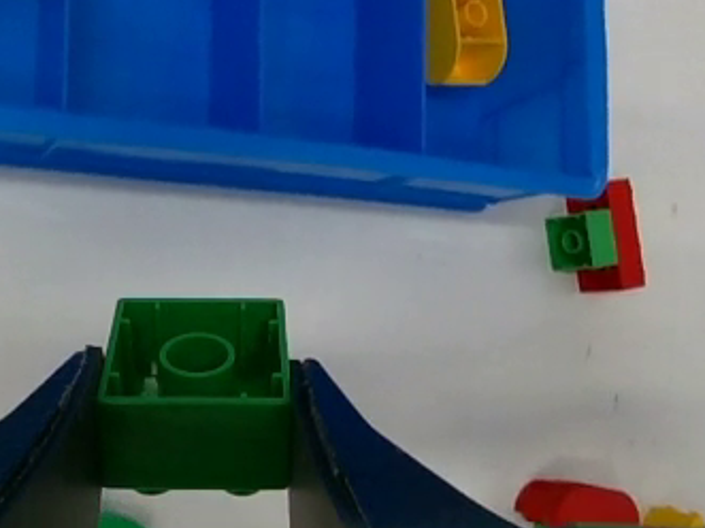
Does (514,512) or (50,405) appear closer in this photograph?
(50,405)

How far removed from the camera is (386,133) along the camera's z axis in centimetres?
41.8

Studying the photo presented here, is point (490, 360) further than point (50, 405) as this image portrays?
Yes

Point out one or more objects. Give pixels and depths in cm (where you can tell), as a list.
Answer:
- green brick (197, 390): 13.8 cm
- blue tray (194, 162)

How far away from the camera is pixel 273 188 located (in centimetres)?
40.9

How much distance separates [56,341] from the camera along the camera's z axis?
1.164 ft

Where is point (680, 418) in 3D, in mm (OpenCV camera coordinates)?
(205, 98, 560)

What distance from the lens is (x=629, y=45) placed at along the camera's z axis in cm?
56.1

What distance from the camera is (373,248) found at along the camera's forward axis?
447 millimetres

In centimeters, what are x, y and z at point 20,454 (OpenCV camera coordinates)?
(-3.8, 2.2, 9.1)

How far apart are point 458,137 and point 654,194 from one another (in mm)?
162

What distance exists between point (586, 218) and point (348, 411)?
395 millimetres

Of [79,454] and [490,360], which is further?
[490,360]

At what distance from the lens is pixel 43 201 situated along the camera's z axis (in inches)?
14.03

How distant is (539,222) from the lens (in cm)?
50.9

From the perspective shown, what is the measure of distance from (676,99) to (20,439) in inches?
22.07

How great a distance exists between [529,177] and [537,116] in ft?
0.226

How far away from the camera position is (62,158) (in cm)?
34.3
